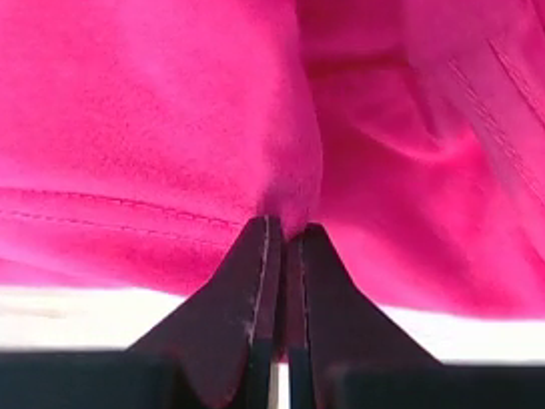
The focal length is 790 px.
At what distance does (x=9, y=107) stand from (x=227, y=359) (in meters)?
0.10

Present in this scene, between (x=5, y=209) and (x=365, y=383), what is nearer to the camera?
(x=365, y=383)

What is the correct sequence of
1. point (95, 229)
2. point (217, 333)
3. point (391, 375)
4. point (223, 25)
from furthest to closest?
point (95, 229) → point (223, 25) → point (217, 333) → point (391, 375)

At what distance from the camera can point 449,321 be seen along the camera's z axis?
21.4 cm

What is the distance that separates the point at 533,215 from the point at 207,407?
116 millimetres

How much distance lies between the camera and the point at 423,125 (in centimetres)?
15.9

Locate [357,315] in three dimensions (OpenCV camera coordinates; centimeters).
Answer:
(1.0, 1.3, 9.4)

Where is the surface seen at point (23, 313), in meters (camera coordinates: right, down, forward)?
(-0.095, 0.041, 0.307)

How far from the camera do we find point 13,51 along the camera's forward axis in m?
0.15

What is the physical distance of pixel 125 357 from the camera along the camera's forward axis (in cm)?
3.6

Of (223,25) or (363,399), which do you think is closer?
(363,399)

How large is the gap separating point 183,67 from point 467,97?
0.05 metres

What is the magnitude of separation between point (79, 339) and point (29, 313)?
0.071 ft

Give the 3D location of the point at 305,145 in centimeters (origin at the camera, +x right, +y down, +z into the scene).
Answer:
(0.6, -1.1, 14.0)

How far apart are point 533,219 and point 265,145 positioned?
0.05m

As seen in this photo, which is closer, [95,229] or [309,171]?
[309,171]

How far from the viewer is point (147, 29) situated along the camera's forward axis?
0.464 feet

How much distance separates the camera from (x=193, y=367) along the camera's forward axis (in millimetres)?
78

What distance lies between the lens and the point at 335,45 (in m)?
0.15

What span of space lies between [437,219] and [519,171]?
0.03 metres

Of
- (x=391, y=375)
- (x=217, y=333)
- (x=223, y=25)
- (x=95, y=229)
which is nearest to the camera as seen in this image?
(x=391, y=375)

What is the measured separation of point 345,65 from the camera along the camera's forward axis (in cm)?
15.5

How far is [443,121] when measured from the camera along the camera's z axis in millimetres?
154
